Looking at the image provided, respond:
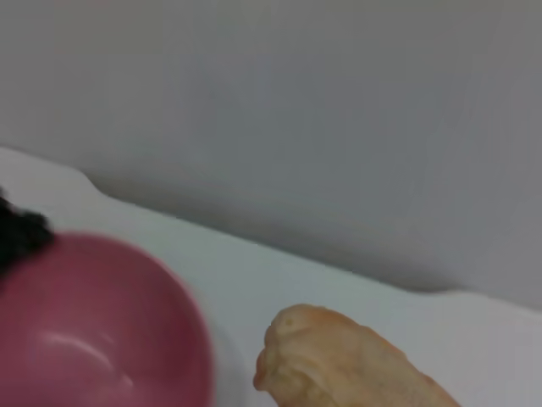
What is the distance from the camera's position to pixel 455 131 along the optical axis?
36.3cm

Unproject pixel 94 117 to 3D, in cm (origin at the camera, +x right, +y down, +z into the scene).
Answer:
(-16.9, -8.1, 47.9)

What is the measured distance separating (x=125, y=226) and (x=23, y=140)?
162mm

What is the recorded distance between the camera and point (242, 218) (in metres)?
0.494

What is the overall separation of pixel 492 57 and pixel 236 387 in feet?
0.924

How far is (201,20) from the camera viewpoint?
1.236 feet

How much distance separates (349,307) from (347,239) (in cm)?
6.3

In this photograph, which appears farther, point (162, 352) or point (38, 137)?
point (38, 137)

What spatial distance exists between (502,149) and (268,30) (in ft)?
0.603

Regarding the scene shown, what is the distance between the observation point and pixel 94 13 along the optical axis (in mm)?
408

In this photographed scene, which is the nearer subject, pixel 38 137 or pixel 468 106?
pixel 468 106

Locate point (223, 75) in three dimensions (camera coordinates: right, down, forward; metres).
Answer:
(-0.042, -0.100, 0.398)

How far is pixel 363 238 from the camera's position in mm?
458

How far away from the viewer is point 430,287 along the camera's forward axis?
18.56 inches

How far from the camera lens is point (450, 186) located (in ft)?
1.289

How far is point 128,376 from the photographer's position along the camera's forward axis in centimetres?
35.2

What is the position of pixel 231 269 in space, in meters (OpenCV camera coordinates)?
(-0.040, 0.057, 0.454)

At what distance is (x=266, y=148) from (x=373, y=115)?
0.317 feet

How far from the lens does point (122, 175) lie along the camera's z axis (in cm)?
51.7

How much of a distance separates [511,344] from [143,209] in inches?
13.71
